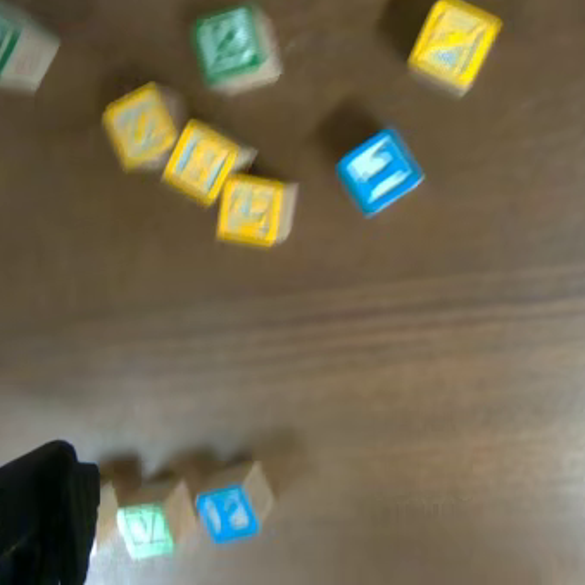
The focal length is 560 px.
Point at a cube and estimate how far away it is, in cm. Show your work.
Pixel: (459, 31)
Edge pixels: (423, 29), (483, 59)
Apparent size = sqrt((483 - 423)^2 + (59 - 29)^2) = 67 px
Actual size ≈ 3.1 cm
Depth = focal length * actual size / apparent size = 560 * 3.1 / 67 = 25.9 cm
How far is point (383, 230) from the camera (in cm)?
30.8
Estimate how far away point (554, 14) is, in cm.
27.8
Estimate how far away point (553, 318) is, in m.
0.303
